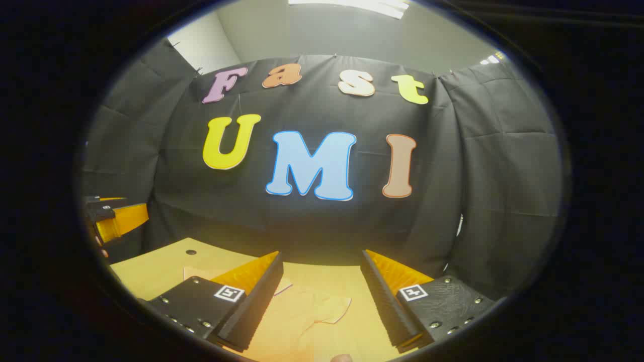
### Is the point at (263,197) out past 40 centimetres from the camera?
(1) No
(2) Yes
(2) Yes

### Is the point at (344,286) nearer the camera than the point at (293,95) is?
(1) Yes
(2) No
(1) Yes

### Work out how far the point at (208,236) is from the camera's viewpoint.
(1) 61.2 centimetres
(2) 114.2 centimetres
(1) 61.2 centimetres

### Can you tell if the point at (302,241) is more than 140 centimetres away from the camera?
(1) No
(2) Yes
(1) No

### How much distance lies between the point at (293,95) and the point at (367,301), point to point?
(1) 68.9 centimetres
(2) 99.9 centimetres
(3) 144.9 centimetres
(2) 99.9 centimetres

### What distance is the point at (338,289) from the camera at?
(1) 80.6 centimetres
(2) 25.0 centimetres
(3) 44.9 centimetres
(3) 44.9 centimetres

